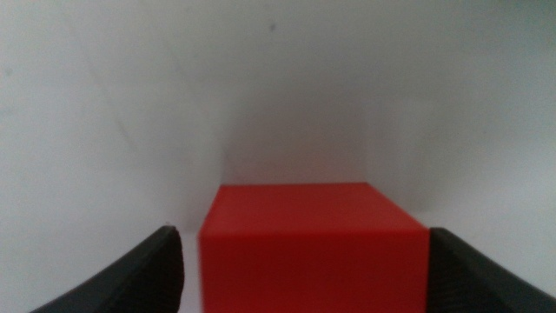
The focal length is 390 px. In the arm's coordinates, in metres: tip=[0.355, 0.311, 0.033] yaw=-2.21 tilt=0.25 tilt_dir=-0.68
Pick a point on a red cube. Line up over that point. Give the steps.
Red cube: at (314, 248)
Spot straight below the gripper: (300, 260)
Error right in the picture ≈ 0.001 m
Error up in the picture ≈ 0.013 m
Picture right, in the arm's axes = (cos(yaw), sin(yaw)) = (cos(-2.21), sin(-2.21)) = (-0.597, -0.803)
Picture up, in the arm's axes = (-sin(yaw), cos(yaw)) = (0.803, -0.597)
Move = error right × picture right + error up × picture up = 0.001 × (-0.597, -0.803) + 0.013 × (0.803, -0.597) = (0.010, -0.009) m
Target = tip + move = (0.355, 0.311) + (0.010, -0.009) = (0.365, 0.302) m
Distance to move = √(0.010² + (-0.009)²) = 0.013 m
Lined up before moving (within 0.02 m)? 0.013 < 0.02, so yes
